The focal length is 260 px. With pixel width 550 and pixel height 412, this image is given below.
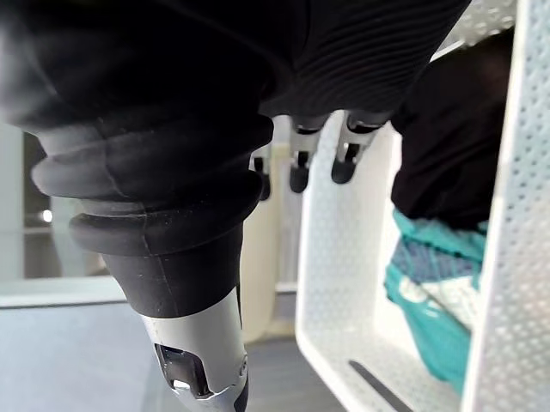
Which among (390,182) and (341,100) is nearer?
(341,100)

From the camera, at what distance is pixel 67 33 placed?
0.033 m

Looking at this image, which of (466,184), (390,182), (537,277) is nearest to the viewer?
(537,277)

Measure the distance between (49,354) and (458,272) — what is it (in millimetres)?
786

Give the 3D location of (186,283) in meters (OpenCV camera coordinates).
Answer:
(-0.020, 0.016, 0.062)

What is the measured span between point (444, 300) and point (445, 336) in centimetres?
4.0

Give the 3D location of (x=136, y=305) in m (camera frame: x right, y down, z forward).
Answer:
(-0.034, 0.023, 0.066)

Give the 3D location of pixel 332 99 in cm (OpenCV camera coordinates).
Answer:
(2.0, -3.7, 8.0)

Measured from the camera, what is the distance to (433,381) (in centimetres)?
31.7

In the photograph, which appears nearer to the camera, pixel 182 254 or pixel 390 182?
pixel 182 254

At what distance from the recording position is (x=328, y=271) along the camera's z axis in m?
0.409

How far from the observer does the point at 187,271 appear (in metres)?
0.060

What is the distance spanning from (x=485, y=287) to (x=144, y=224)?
0.693 feet

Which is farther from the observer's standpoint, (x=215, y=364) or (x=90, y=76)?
(x=215, y=364)

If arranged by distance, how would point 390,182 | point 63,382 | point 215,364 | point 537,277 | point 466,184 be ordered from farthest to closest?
point 63,382
point 390,182
point 466,184
point 537,277
point 215,364

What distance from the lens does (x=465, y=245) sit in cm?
28.4

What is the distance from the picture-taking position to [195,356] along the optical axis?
7.3 cm

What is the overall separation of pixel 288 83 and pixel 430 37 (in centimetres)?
3.6

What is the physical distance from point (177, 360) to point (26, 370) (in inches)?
29.55

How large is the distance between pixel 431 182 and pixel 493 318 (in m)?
0.161

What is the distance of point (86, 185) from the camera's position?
47 mm

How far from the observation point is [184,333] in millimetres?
69

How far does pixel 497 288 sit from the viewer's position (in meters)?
0.171
